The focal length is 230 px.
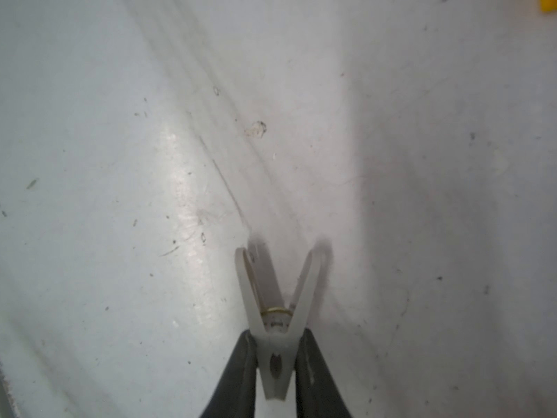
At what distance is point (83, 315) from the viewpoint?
0.103 meters

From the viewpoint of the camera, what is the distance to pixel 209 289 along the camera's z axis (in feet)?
0.329

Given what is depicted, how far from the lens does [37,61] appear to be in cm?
9.0

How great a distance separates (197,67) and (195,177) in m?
0.039

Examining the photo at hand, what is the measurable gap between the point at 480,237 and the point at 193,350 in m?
0.128

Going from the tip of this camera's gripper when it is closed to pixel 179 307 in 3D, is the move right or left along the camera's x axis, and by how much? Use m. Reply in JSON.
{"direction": "left", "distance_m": 0.044}

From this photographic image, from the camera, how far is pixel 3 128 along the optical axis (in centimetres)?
9.4

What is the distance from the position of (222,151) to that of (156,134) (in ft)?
0.090

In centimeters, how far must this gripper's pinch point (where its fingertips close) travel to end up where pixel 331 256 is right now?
3.9

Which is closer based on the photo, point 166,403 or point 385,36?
point 385,36

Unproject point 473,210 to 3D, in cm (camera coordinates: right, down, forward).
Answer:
(7.7, 0.1, 9.2)

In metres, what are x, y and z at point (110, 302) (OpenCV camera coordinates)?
(-0.074, 0.038, 0.102)

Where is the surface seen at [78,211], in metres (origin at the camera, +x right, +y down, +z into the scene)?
(-0.084, 0.001, 0.098)

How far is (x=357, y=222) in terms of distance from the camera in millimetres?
94

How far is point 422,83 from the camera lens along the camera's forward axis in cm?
8.7

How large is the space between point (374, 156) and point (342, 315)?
2.44 inches

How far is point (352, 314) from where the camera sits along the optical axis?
0.099 meters

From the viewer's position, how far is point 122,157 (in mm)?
94

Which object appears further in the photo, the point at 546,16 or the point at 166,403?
the point at 166,403

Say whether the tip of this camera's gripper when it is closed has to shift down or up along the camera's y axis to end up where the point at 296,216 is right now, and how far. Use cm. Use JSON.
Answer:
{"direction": "up", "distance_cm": 4.8}

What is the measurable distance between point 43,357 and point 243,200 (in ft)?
0.379

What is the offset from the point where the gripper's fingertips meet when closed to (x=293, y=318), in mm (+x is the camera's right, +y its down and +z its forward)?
(5, -13, -8)

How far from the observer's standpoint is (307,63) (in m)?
0.087

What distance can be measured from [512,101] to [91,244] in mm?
175
